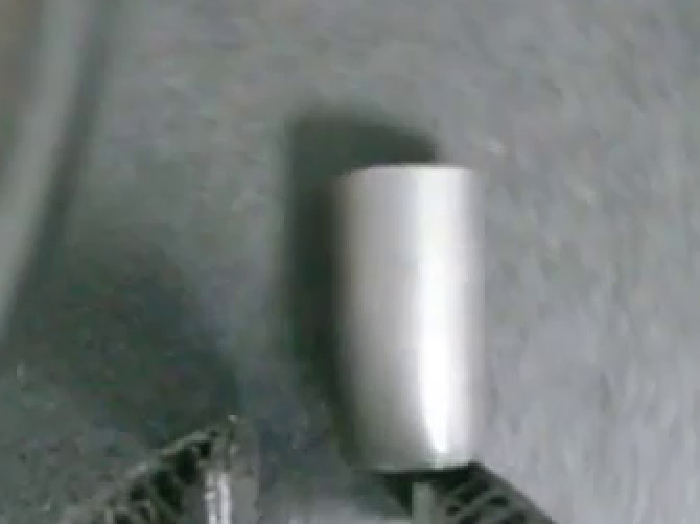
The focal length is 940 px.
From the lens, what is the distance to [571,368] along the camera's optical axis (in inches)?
5.37

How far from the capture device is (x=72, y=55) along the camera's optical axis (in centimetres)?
13.6

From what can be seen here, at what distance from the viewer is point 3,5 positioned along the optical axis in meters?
0.135

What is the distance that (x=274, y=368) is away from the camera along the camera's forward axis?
0.139 metres

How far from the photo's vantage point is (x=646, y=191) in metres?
0.135

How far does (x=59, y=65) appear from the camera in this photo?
0.136m

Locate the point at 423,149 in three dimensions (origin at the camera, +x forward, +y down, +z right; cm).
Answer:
(13.5, -1.6, 1.0)

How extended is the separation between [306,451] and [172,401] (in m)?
0.021

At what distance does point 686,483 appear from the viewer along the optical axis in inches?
5.40

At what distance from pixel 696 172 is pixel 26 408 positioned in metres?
0.103

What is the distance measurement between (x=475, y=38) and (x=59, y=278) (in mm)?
69

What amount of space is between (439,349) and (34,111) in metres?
0.068

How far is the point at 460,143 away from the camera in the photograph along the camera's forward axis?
13.5 centimetres

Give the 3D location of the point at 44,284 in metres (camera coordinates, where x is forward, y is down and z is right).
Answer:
(0.138, 0.003, -0.045)

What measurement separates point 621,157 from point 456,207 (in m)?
0.026

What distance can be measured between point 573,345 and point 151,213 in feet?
0.210

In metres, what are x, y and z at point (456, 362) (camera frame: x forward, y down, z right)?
(0.128, 0.014, 0.014)

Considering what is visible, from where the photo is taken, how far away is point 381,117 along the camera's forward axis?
0.444 ft
